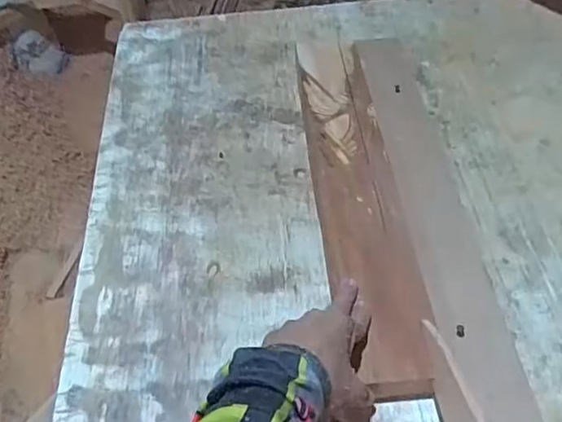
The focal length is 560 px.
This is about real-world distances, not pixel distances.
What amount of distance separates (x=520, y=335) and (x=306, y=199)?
300 millimetres

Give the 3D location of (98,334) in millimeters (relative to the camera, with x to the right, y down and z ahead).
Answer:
(-202, 136, 625)

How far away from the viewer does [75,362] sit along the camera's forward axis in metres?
0.600

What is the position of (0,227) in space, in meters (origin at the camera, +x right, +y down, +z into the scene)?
(-0.773, 0.046, 1.557)

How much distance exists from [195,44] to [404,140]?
0.418 meters

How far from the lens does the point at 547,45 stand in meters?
0.918

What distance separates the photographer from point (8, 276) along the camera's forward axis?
1.545 meters

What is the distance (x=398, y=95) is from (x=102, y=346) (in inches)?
20.70

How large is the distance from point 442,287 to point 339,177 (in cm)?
18.3

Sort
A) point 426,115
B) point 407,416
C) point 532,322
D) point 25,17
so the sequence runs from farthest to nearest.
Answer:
1. point 25,17
2. point 426,115
3. point 532,322
4. point 407,416

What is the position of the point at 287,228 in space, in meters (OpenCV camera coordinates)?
(0.009, 0.022, 0.709)

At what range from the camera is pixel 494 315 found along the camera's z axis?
0.606m

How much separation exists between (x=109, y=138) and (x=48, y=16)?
58.04 inches

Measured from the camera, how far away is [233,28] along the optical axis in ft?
3.274

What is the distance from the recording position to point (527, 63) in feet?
2.938

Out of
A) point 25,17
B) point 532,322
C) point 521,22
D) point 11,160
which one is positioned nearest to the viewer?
point 532,322

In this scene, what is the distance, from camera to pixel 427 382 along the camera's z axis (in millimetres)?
534

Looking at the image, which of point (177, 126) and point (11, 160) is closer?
point (177, 126)

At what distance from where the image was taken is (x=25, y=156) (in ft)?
5.731

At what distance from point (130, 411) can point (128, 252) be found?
19.8 centimetres

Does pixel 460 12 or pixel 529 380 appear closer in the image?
pixel 529 380

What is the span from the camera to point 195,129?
0.828 meters

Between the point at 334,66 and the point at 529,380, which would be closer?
the point at 529,380
